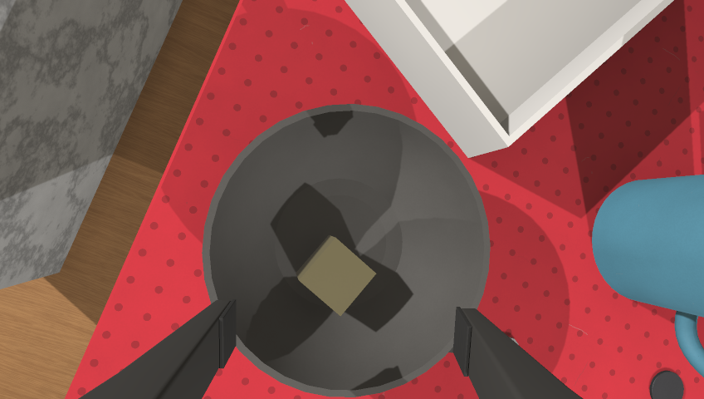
pixel 574,386 range from camera - 10.4 inches.
depth to the cube located at 334,274 - 8.3 inches.
sensor-to-coin located at 667,386 distance - 10.7 inches.
front-most of pixel 22,350, the bowl located at 375,214 - The bowl located at 375,214.
